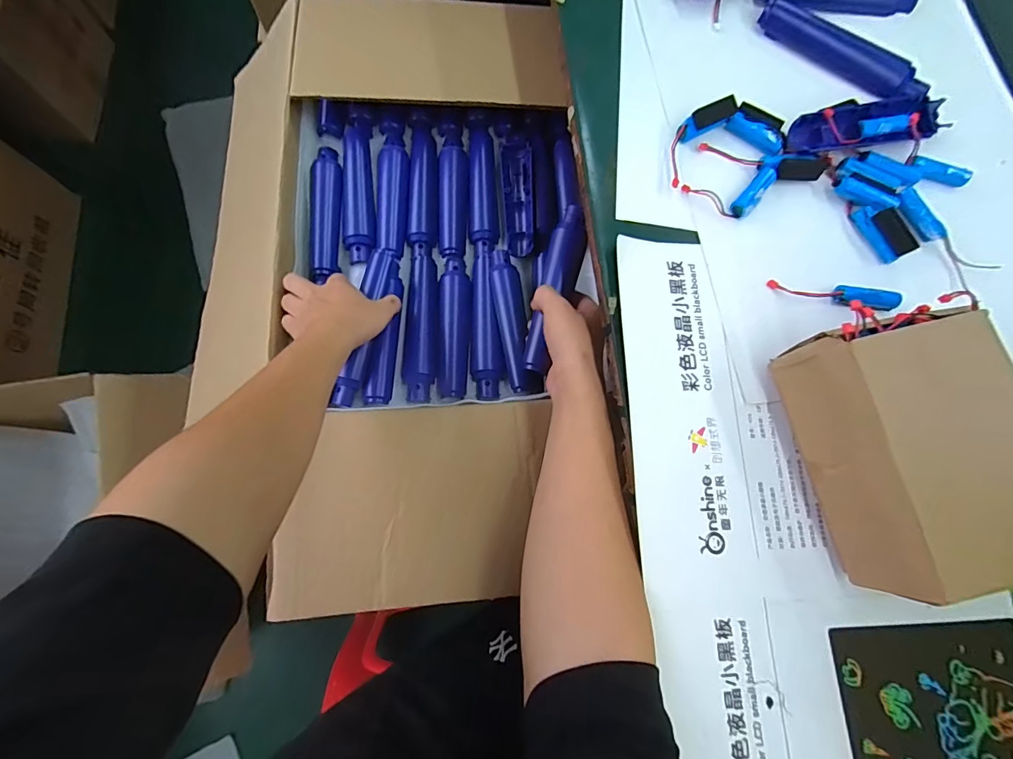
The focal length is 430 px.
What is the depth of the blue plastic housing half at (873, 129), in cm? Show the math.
Edges: (785, 134), (938, 113)
Real size ≈ 13.4 cm
Size in the image = √((938 − 785)² + (134 − 113)²) = 154 px
Depth = focal length × real size ÷ size in the image = 430 × 13.4 ÷ 154 = 37.4 cm
